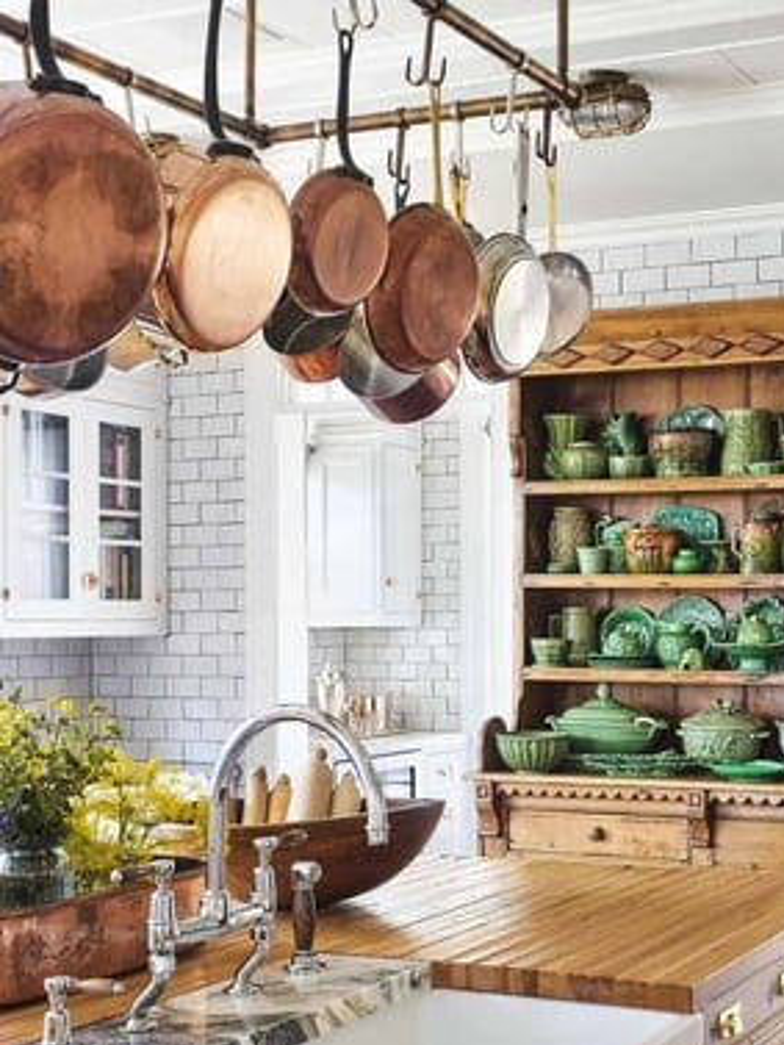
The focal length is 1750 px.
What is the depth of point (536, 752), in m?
5.33
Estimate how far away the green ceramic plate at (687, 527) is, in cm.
555.9
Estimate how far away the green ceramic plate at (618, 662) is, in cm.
552.3
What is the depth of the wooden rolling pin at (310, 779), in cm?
304.3
